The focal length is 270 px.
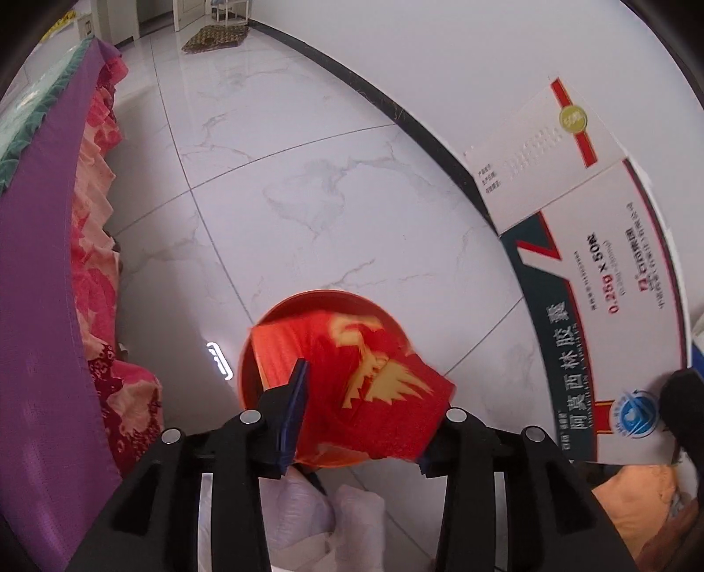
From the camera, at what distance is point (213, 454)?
6.7 centimetres

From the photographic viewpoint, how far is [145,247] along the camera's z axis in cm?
54.8

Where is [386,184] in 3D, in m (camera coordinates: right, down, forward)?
(0.108, -0.361, 0.763)

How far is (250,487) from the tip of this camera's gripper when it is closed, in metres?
0.081

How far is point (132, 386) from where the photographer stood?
255 mm

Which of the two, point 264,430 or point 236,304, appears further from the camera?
point 236,304

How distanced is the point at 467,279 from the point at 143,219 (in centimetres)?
94.0

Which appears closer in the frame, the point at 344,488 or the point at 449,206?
the point at 344,488

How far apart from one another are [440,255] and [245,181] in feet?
1.922

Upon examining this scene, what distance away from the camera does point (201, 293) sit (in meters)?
0.553

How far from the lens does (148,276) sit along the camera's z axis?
1.743 feet

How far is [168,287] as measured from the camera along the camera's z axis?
0.537m

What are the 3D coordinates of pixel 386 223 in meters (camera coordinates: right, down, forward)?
(0.100, -0.217, 0.716)

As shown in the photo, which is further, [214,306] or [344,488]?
[214,306]

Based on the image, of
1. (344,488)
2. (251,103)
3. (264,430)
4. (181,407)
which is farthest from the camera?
(251,103)

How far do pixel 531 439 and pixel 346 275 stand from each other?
0.594 meters

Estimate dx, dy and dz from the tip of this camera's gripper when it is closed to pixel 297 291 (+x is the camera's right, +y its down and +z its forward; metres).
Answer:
(-0.120, -0.061, 0.475)

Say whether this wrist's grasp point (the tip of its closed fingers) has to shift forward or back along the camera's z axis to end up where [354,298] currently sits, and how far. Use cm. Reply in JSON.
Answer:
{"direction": "forward", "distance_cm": 19.4}

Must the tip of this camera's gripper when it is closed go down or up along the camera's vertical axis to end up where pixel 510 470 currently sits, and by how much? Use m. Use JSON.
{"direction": "down", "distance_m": 0.018}

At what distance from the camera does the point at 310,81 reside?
0.895 m

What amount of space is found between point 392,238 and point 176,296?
56.5 centimetres

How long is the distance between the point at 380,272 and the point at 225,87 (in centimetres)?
106.0

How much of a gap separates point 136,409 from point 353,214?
2.146 ft

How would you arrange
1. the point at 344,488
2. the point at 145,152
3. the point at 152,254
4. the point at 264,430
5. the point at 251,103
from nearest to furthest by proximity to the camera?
the point at 264,430 → the point at 344,488 → the point at 152,254 → the point at 145,152 → the point at 251,103

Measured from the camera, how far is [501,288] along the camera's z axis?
0.745 metres

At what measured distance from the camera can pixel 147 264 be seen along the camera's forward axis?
538 mm

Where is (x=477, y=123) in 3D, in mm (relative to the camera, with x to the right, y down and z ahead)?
(394, -557, 639)
